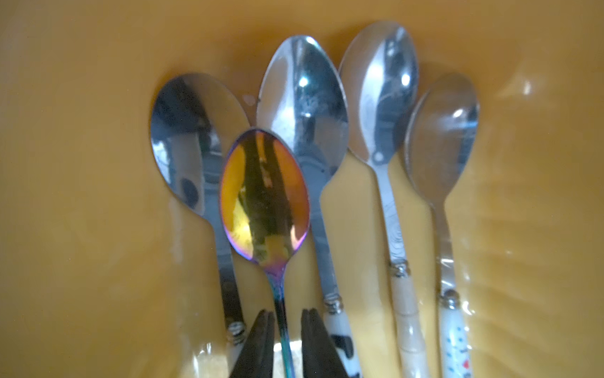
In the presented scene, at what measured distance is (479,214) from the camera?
116mm

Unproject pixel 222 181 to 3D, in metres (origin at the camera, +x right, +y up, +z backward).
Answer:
(-0.028, 0.002, -0.082)

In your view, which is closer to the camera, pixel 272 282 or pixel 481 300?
pixel 272 282

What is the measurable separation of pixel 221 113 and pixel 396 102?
6.6cm

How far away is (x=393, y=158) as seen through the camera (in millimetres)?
109

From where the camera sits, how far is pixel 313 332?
0.257 feet

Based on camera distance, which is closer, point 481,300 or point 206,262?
point 206,262

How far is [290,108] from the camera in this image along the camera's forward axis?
8.1 cm

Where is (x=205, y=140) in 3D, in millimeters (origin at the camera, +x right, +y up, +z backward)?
(-36, 17, -84)

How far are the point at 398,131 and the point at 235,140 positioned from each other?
0.211 feet

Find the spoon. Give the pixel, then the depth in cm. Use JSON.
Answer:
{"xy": [263, 194], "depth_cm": 8.2}

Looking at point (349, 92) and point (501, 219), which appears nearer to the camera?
point (349, 92)

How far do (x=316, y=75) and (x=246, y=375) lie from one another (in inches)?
3.33

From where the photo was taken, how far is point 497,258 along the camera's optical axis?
11.2 cm

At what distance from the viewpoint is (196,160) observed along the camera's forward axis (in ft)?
0.28

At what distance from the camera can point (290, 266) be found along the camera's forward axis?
0.10 m

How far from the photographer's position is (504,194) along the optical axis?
0.11 meters

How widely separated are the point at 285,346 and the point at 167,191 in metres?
0.07
